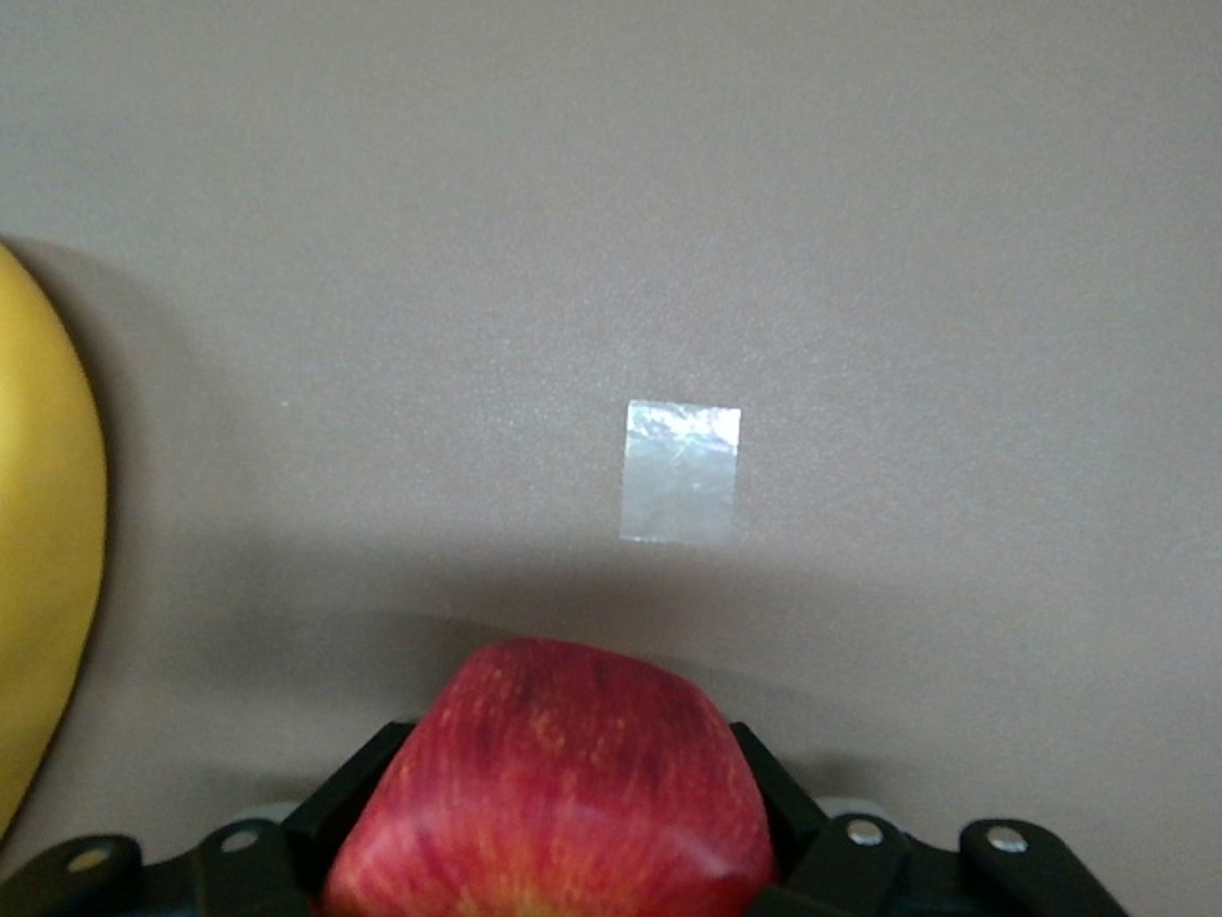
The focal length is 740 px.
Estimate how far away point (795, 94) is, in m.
0.162
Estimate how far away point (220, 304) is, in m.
0.158
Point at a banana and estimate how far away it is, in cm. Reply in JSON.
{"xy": [52, 457], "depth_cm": 13.6}
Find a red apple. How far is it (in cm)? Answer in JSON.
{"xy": [569, 782], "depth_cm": 8.7}
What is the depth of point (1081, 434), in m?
0.159
